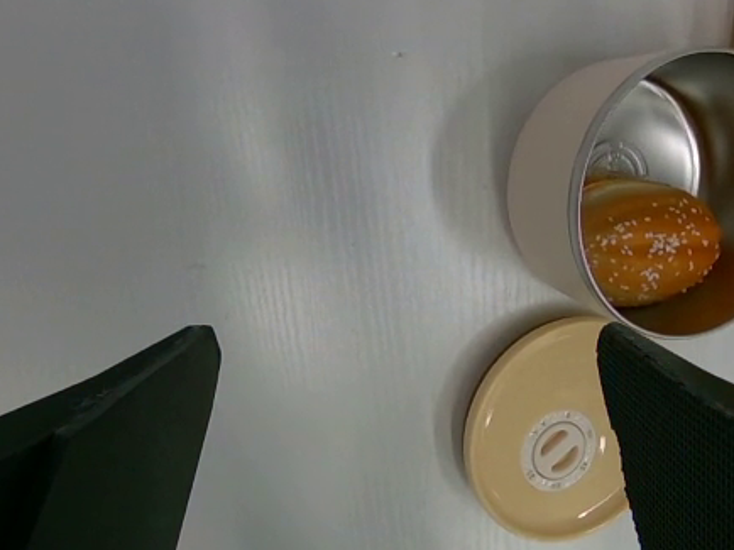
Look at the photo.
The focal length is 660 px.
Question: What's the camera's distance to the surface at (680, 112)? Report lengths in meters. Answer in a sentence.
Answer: From where the picture was taken, the surface at (680, 112) is about 0.298 meters away.

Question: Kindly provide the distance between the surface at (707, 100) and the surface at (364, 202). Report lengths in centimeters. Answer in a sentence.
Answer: The straight-line distance between the surface at (707, 100) and the surface at (364, 202) is 15.9 centimeters.

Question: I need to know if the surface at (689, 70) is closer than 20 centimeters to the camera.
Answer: No

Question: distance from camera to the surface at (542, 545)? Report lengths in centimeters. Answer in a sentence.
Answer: The surface at (542, 545) is at a depth of 34.9 centimeters.

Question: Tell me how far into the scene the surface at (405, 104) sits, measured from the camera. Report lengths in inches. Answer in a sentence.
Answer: Relative to the camera, the surface at (405, 104) sits at a depth of 10.7 inches.

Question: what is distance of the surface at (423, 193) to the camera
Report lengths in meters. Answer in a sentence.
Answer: The estimated depth of the surface at (423, 193) from the camera is 0.284 meters.

